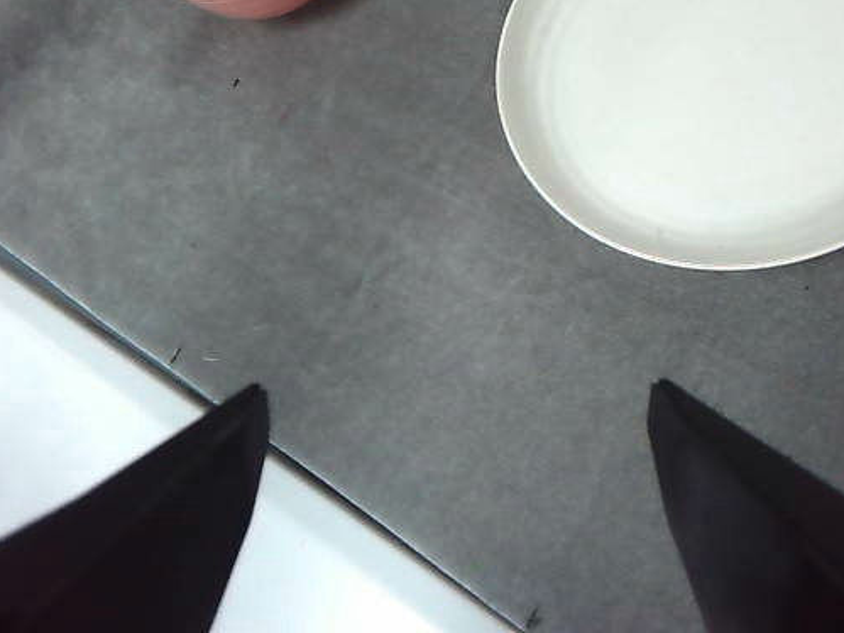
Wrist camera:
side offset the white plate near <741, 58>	right 5.1 in
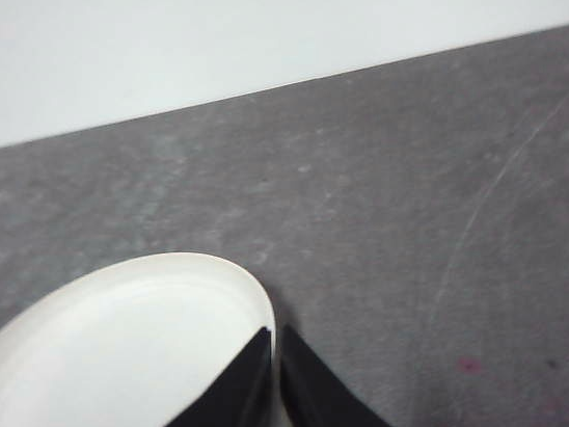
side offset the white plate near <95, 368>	left 4.6 in
